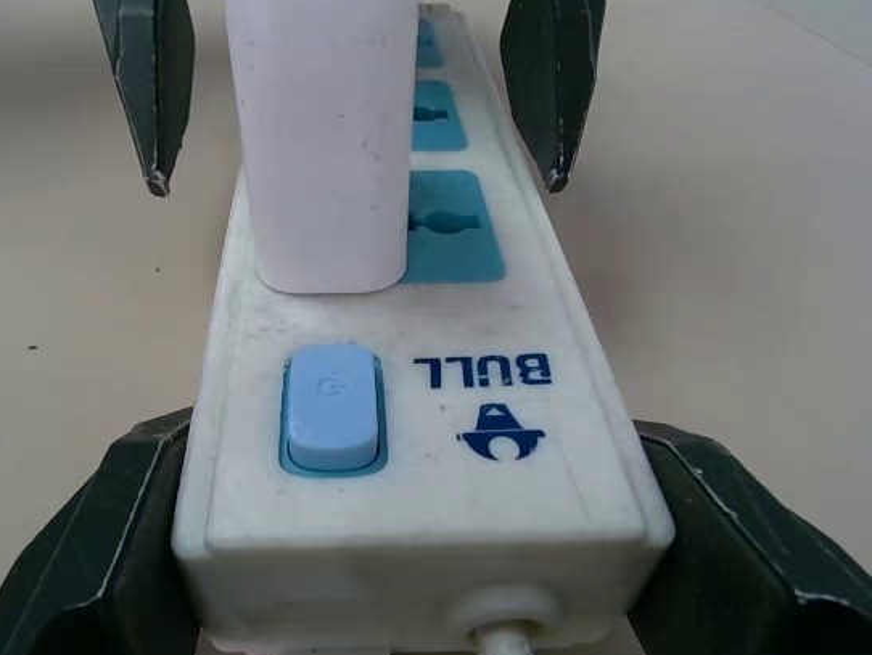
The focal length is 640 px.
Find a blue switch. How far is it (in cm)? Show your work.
Pixel: (330, 422)
Edges: (285, 408), (377, 408)
Apparent span = 377 − 285 = 92 px
Physical span ≈ 1.1 cm
Depth = focal length × physical span ÷ apparent span = 640 × 1.1 ÷ 92 = 7.7 cm
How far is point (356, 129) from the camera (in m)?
0.078
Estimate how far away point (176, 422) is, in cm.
8.5
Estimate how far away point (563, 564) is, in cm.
6.9
